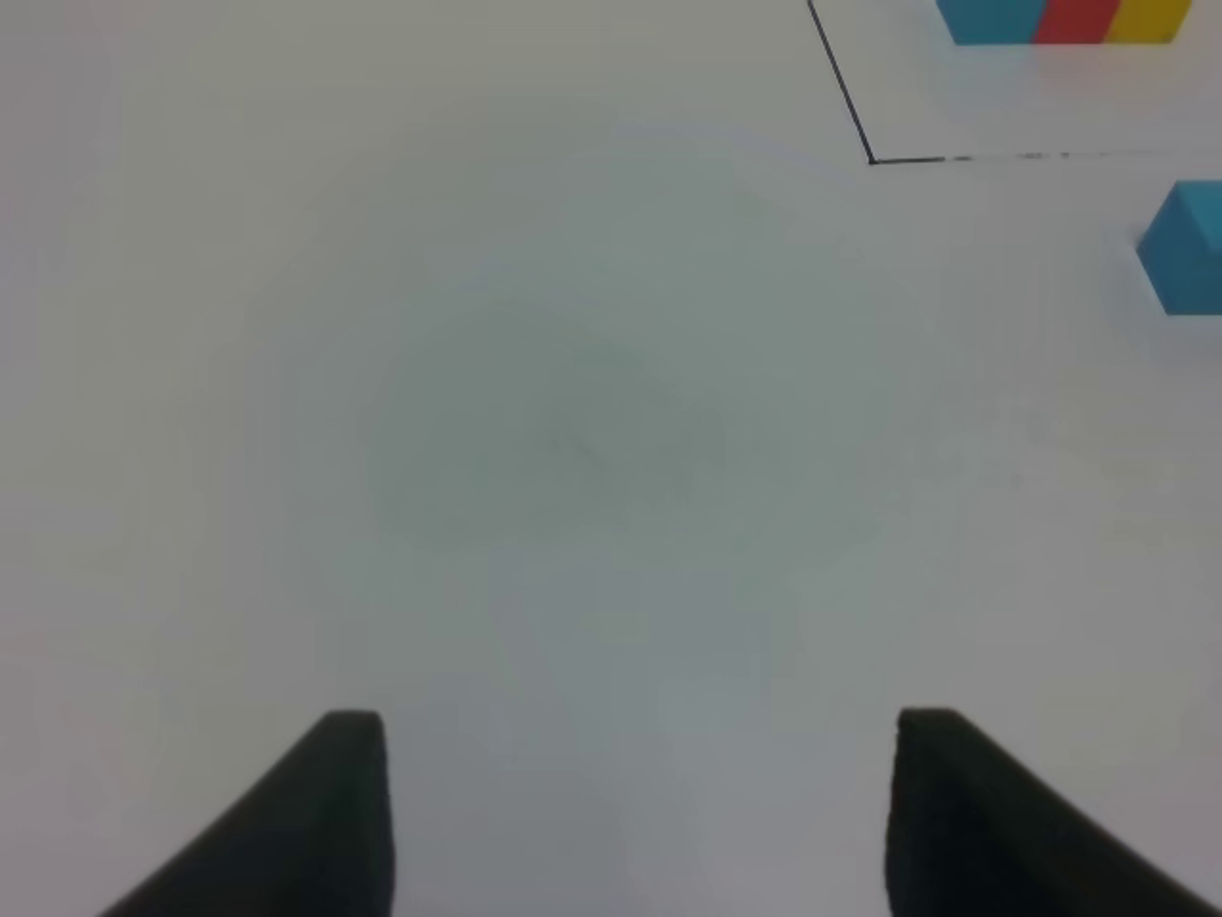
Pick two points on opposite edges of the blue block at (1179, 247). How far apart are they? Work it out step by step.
Actual size ≈ 5.6 cm
Endpoints: (1179, 182), (1179, 314)
Size in pixels = 314 − 182 = 132 px
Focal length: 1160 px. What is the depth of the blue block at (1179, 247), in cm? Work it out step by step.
Distance = focal length × actual size / size in pixels = 1160 × 5.6 / 132 = 49.2 cm
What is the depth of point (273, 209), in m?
0.50
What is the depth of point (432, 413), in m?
0.44
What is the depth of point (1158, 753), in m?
0.38
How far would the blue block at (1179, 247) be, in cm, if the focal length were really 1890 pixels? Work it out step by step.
Distance = focal length × actual size / size in pixels = 1890 × 5.6 / 132 = 80.2 cm
